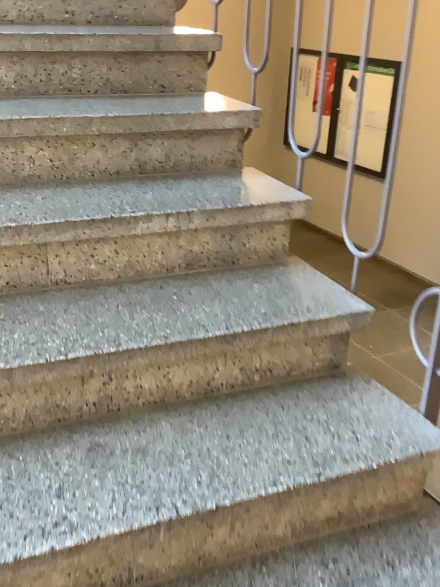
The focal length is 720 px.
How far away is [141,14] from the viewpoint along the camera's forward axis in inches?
89.7

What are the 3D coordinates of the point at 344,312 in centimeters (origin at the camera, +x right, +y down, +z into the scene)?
(27, 4, 160)

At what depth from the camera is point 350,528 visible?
1385 millimetres

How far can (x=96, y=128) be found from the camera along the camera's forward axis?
1.82m

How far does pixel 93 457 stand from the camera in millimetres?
1307

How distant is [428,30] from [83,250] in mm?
831

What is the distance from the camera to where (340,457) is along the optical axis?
1.35m

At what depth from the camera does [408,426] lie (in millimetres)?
1443

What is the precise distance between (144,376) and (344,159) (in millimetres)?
676

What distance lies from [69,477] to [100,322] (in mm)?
338

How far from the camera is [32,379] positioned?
132 cm

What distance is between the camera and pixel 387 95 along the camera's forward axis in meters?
1.50

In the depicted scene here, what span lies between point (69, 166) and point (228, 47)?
609mm

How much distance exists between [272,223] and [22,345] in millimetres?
704

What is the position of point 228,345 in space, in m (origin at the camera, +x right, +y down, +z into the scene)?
(0.02, 0.11, 1.47)

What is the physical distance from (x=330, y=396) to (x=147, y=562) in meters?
0.56

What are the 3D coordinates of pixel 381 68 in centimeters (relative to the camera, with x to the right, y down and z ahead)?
(33, -47, 151)

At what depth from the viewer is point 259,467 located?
1.31 meters
